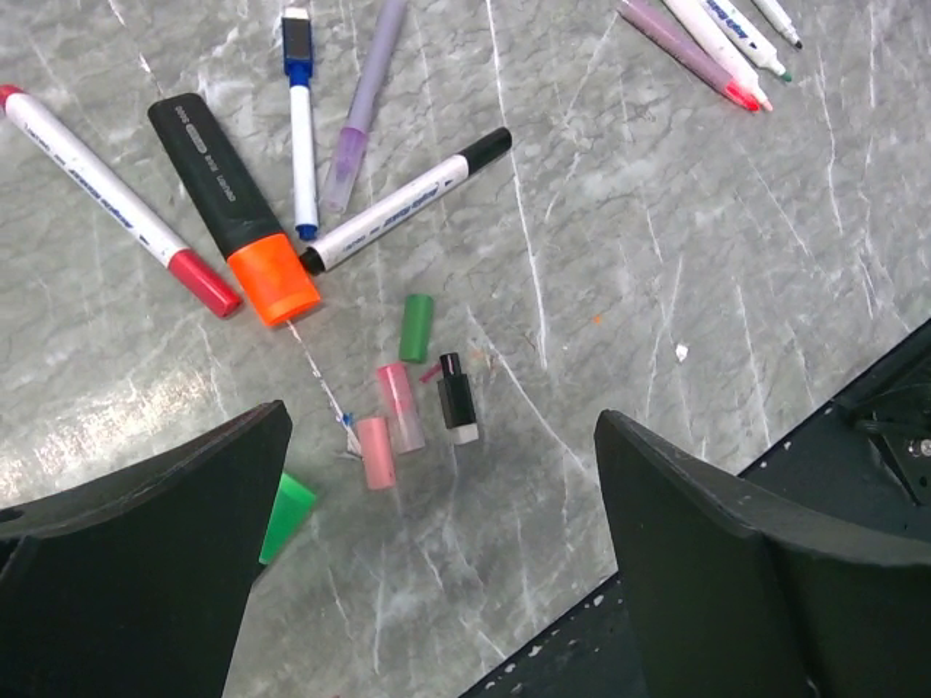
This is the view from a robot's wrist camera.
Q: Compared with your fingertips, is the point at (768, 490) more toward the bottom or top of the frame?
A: bottom
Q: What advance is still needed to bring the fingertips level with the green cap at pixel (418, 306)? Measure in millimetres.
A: 99
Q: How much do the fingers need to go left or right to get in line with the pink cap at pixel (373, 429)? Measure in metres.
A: 0.033 left
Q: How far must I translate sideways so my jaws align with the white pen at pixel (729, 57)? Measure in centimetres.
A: 16.2 right
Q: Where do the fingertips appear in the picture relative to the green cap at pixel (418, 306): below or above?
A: below
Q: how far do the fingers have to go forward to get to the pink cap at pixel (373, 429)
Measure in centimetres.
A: 4.8
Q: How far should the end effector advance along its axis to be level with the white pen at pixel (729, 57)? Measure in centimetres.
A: 27.3
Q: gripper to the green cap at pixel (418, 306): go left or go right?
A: left
